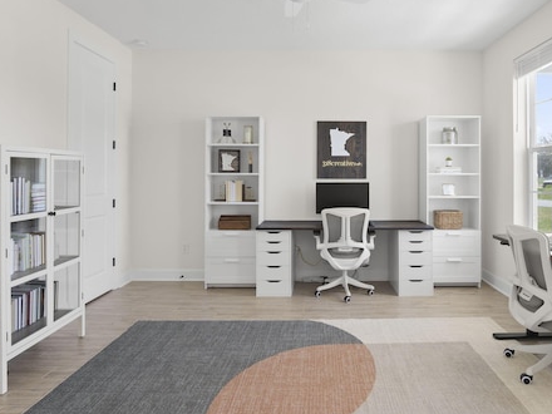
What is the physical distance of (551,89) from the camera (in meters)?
3.64

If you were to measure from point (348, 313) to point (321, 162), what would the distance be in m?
1.96

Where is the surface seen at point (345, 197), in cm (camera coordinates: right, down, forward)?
(85, -12, 508)

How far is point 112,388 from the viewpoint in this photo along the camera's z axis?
8.99 ft

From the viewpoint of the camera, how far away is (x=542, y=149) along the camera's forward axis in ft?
12.6

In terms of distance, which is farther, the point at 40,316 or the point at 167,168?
the point at 167,168

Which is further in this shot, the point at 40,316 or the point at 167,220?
the point at 167,220

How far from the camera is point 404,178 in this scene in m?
5.17

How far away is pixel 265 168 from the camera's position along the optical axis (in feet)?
17.4

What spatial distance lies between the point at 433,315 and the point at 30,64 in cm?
408

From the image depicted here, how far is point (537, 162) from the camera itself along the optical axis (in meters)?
3.96

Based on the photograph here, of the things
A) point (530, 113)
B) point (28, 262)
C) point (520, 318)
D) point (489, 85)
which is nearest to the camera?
point (520, 318)

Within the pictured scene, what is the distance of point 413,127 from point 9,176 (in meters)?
4.15

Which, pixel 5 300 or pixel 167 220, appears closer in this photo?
pixel 5 300

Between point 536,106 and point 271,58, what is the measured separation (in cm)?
306

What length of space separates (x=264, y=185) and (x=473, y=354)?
3.09 metres

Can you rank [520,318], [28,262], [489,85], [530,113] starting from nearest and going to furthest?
1. [520,318]
2. [28,262]
3. [530,113]
4. [489,85]

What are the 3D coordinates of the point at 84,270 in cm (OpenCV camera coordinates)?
(-193, 64, 463)

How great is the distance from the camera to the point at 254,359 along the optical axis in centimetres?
306

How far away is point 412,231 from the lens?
453 centimetres

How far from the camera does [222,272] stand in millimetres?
5075

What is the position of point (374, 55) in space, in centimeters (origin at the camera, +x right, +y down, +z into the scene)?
(123, -188, 513)

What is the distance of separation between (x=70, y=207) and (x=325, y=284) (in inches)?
108
